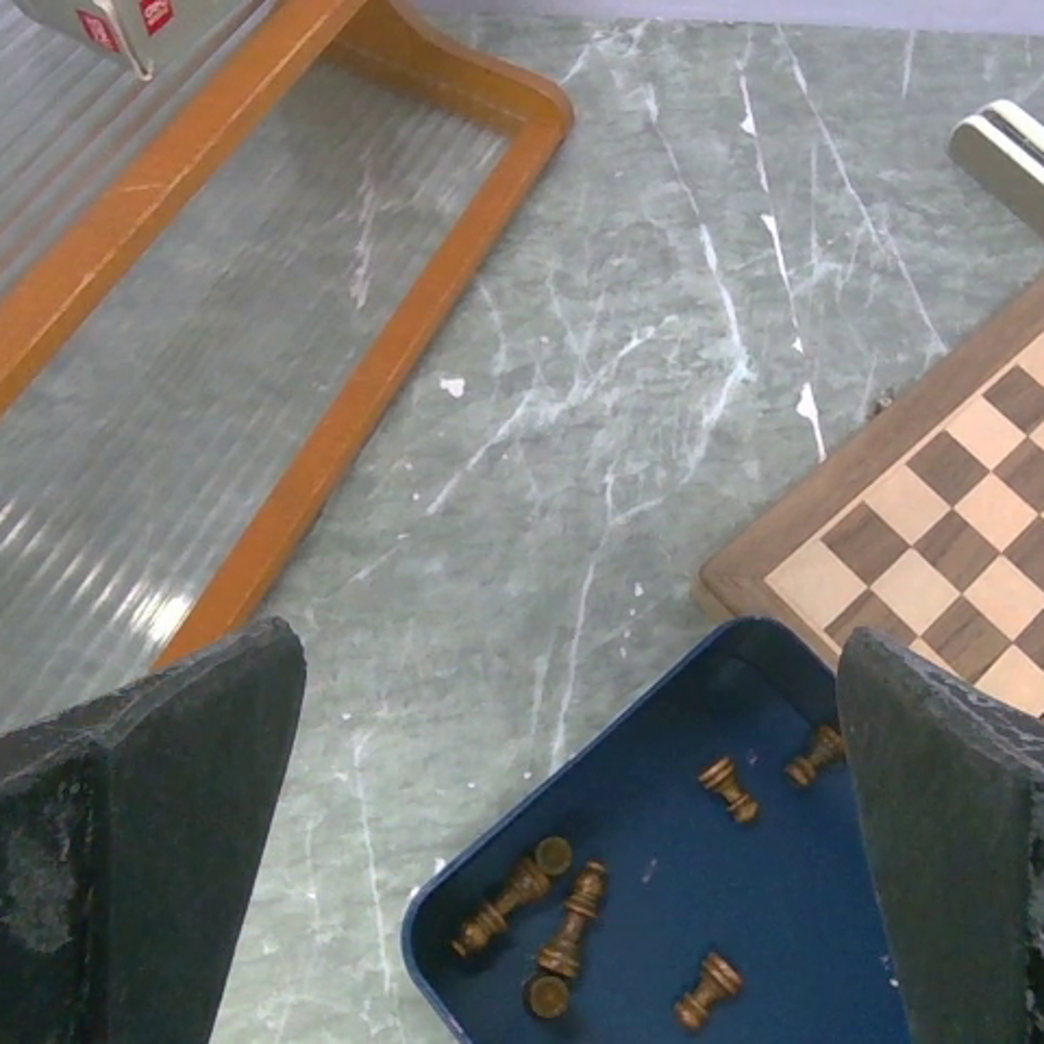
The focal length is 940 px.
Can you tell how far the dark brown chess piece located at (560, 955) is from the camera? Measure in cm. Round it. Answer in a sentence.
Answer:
The distance between the lens and the dark brown chess piece located at (560, 955) is 35 cm.
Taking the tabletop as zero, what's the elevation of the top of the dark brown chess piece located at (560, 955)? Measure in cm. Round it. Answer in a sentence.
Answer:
Measured up from the tabletop, the highest point of the dark brown chess piece located at (560, 955) is at 2 cm.
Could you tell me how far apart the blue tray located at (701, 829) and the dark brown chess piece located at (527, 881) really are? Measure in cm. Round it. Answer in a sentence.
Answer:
The dark brown chess piece located at (527, 881) lies at a distance from the blue tray located at (701, 829) of about 8 cm.
